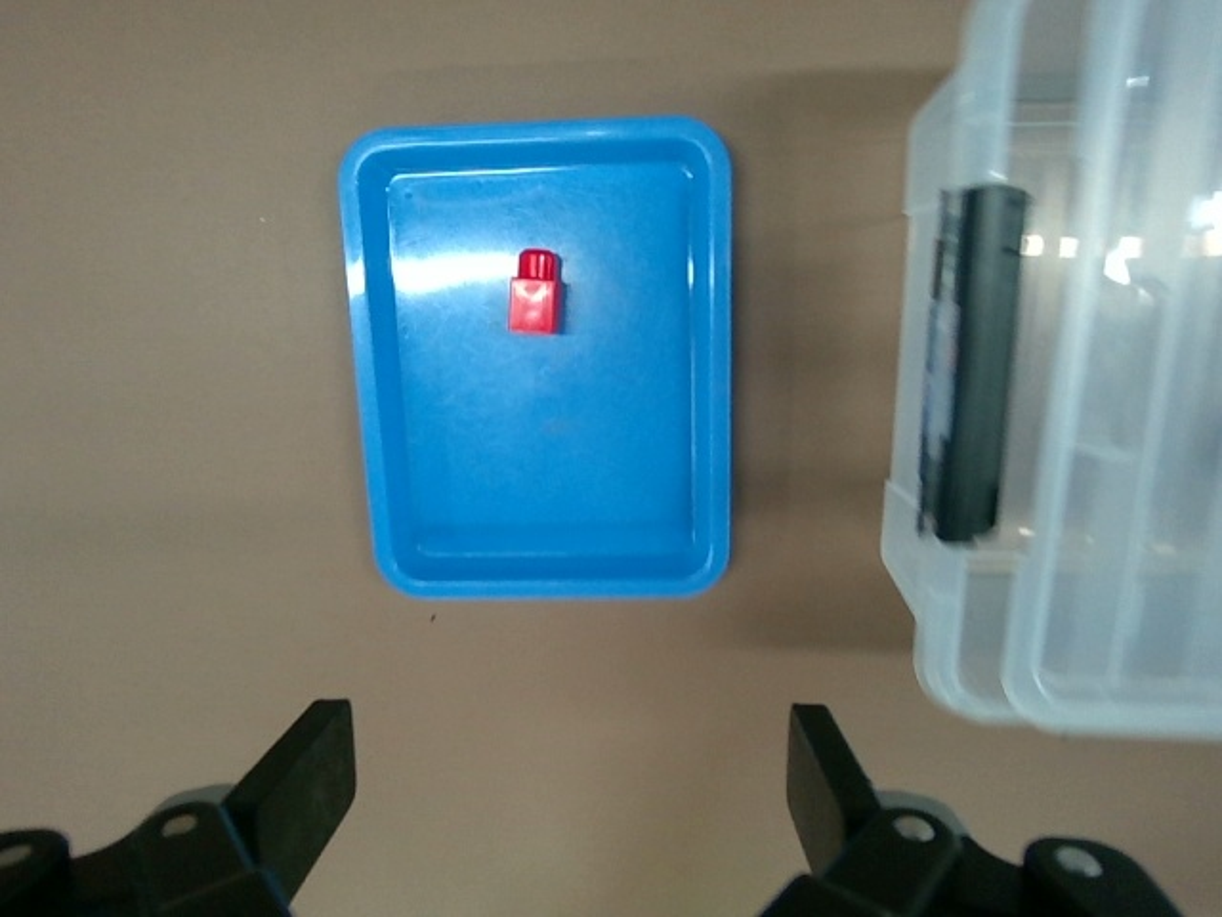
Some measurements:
Q: Does the blue tray measure wider than 10cm across?
Options: No | Yes
A: Yes
